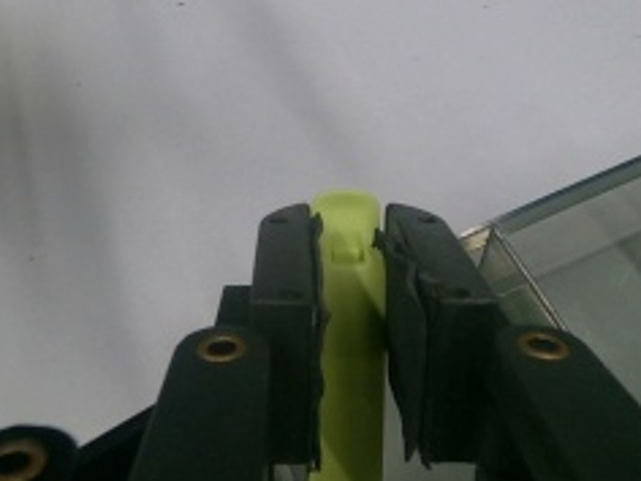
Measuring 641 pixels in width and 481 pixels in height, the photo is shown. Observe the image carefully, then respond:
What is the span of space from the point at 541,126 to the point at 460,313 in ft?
0.462

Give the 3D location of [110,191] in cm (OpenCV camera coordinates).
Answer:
(-7.1, -1.6, 19.5)

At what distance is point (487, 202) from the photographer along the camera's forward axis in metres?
0.182

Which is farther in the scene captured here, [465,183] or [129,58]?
[129,58]

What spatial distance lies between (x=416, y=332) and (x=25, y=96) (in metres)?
0.202

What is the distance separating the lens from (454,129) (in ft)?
0.645

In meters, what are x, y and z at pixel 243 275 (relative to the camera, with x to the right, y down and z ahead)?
(-0.023, 0.010, 0.175)

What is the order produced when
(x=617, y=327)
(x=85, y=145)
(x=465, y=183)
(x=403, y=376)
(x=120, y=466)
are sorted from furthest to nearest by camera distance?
(x=85, y=145)
(x=465, y=183)
(x=617, y=327)
(x=403, y=376)
(x=120, y=466)

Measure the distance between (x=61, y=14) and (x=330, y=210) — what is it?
21.0cm

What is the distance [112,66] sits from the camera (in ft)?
0.738

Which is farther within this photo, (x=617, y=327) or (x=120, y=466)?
(x=617, y=327)

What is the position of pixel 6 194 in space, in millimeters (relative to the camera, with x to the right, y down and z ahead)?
(-108, -16, 198)

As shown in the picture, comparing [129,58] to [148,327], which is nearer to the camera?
[148,327]

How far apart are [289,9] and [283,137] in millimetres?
66

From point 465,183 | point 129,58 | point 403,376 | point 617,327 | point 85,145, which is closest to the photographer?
point 403,376

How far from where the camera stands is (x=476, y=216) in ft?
0.589

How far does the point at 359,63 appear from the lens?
0.707 ft

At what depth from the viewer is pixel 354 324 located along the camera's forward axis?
8.9 cm

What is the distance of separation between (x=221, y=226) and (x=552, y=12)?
14.8 centimetres

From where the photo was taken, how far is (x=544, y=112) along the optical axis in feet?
0.647

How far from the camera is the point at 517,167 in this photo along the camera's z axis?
187mm

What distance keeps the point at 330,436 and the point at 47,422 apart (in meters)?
0.105

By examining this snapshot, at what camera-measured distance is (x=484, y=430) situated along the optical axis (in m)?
0.075
